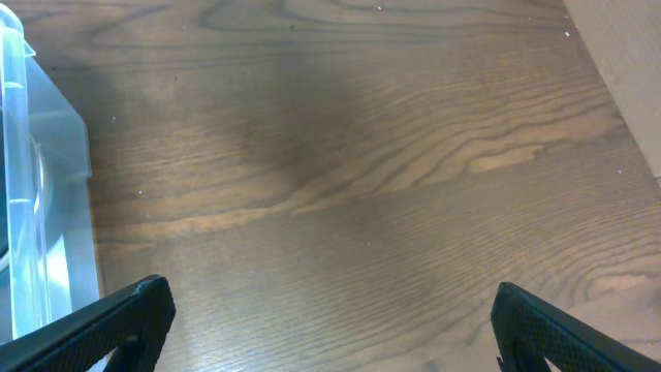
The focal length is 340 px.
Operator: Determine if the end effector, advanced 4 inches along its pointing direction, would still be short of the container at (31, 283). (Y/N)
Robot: N
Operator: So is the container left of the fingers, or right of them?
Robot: left
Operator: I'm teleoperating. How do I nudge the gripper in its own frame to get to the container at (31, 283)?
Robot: 6.7 inches to the left, 2.4 inches down and 3.0 inches forward
